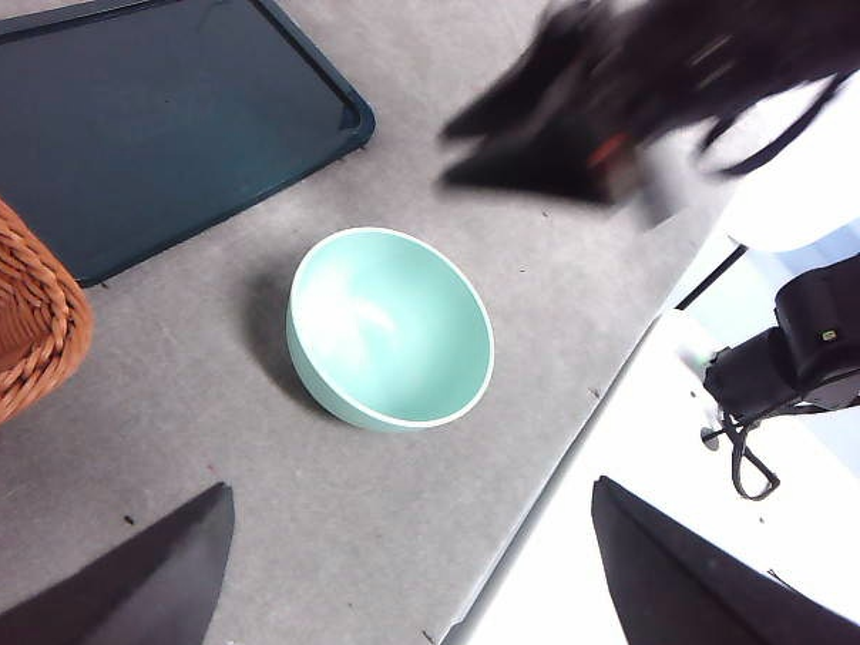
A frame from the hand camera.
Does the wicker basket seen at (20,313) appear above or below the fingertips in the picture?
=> In the picture, the wicker basket seen at (20,313) is above the fingertips.
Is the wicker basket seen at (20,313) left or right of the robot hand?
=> The answer is left.
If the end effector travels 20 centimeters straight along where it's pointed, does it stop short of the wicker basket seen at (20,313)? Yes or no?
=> no
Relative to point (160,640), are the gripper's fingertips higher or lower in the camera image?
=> The gripper's fingertips are higher in the camera image.
